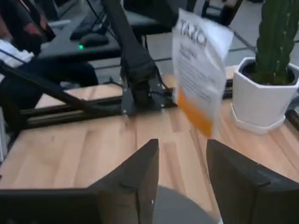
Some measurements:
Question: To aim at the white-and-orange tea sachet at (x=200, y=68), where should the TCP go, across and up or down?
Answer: You'd go 1.6 cm to the right and 3.3 cm up.

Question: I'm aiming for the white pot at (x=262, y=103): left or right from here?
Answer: Right!

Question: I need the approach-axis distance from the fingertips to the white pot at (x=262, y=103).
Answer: About 30.6 cm along the axis.

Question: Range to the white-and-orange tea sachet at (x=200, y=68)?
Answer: Maybe 15.6 cm.

